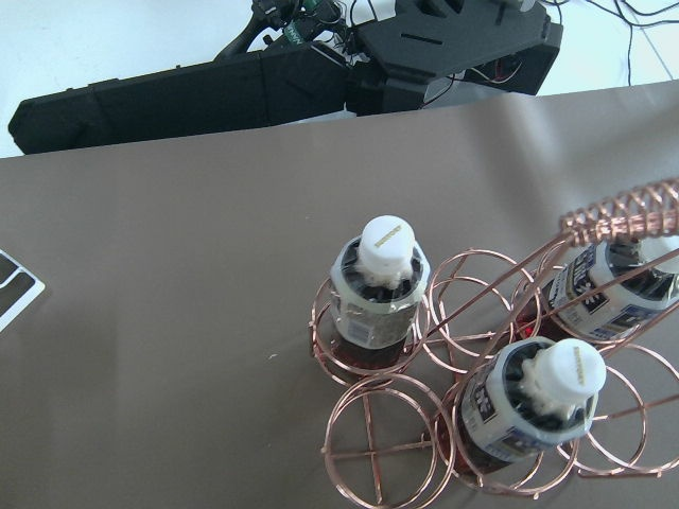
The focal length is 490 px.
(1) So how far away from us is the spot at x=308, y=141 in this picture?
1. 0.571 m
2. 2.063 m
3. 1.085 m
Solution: 1
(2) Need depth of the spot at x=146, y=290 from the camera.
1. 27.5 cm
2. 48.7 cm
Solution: 2
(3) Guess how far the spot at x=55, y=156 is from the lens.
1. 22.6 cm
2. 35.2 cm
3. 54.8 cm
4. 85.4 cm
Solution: 3
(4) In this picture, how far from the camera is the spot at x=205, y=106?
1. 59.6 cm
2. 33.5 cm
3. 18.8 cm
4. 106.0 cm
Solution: 1
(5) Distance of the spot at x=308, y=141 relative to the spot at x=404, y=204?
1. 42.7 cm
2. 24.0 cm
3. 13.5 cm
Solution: 3
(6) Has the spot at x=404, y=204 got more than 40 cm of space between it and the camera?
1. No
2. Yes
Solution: 2
